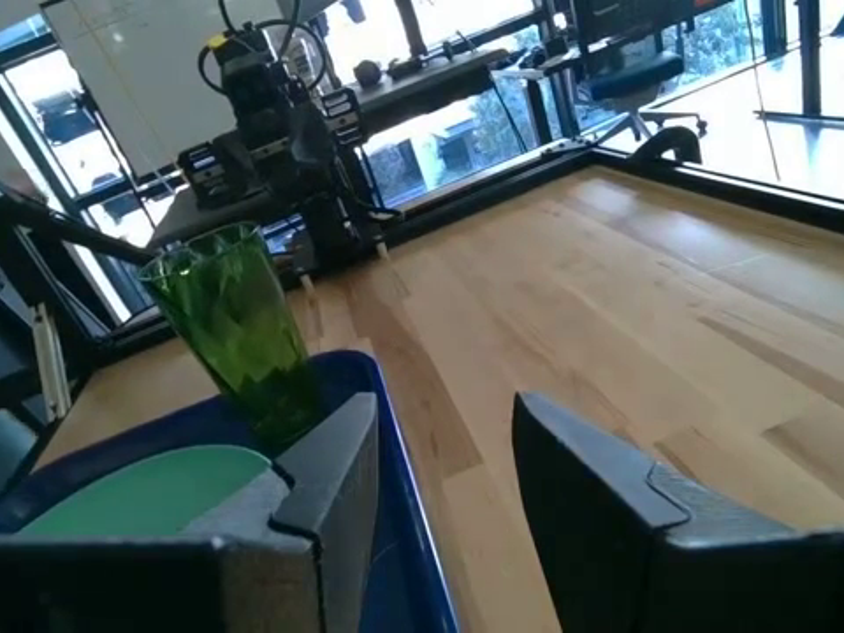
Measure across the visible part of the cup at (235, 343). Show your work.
Actual span ~ 7.3 cm
Endpoints: (204, 366), (287, 307)
Span in pixels = sqrt((287 - 204)**2 + (366 - 307)**2) = 102 px
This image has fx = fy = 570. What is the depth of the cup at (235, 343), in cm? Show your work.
Distance = focal length * actual span / span in pixels = 570 * 7.3 / 102 = 40.8 cm
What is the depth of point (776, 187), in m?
0.506
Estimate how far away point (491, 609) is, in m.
0.269
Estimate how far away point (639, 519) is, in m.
0.062
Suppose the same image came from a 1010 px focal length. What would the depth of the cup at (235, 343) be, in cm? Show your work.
Distance = focal length * actual span / span in pixels = 1010 * 7.3 / 102 = 72.3 cm
